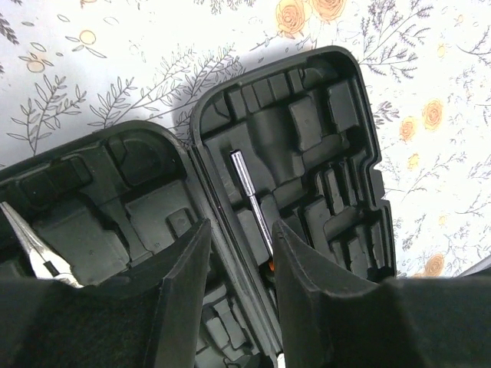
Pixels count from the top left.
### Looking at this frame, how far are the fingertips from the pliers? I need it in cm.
around 11.7 cm

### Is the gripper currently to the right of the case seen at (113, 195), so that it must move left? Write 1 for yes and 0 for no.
1

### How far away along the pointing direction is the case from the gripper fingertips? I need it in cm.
around 3.3 cm

